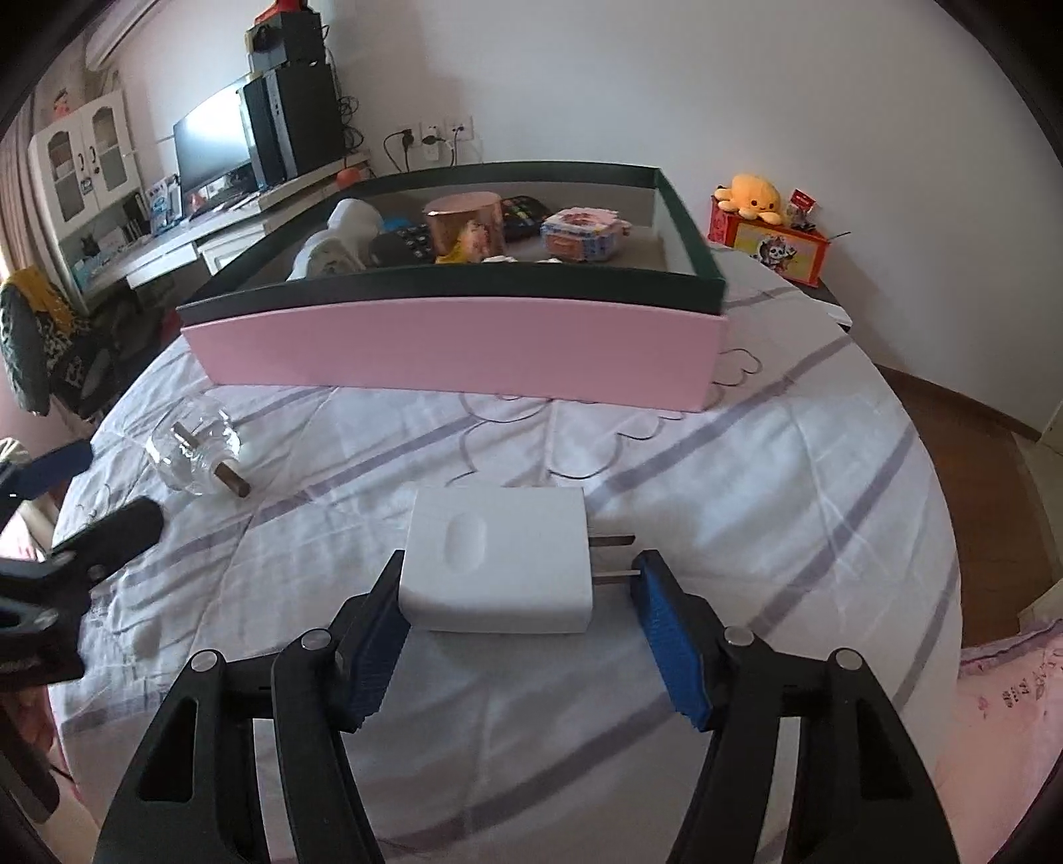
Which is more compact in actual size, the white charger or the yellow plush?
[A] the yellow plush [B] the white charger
B
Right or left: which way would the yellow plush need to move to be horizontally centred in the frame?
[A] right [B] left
B
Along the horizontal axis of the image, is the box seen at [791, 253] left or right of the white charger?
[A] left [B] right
B
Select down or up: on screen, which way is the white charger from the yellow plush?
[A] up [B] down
B
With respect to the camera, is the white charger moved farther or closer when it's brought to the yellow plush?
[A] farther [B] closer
A
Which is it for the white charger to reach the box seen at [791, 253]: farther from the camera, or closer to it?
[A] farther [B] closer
A
